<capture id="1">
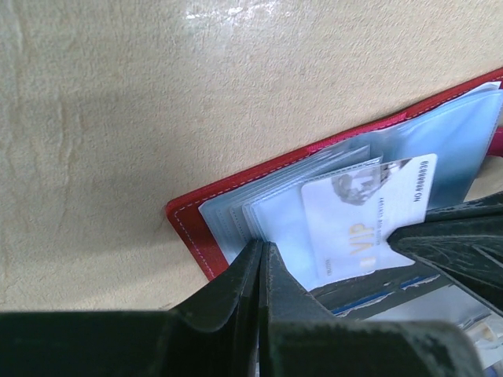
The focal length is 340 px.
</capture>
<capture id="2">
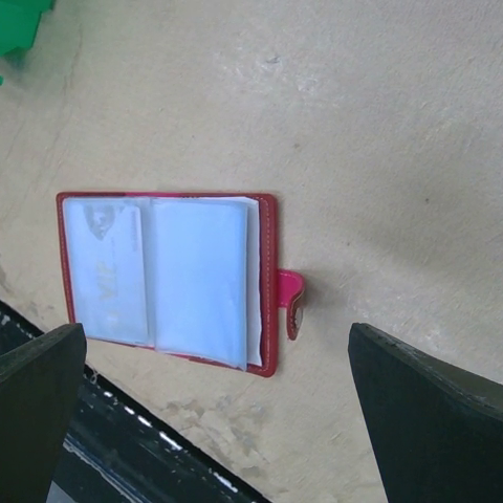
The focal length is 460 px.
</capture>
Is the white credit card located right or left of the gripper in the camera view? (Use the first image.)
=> right
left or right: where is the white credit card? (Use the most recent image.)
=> left
